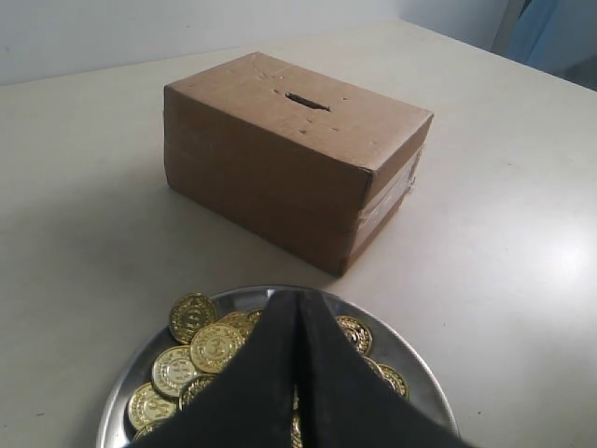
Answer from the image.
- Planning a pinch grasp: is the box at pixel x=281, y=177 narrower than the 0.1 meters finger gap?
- no
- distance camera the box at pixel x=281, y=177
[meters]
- 0.356 meters
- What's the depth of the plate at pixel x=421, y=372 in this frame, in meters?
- 0.302 meters
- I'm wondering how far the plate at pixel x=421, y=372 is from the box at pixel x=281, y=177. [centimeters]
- 16.9 centimeters
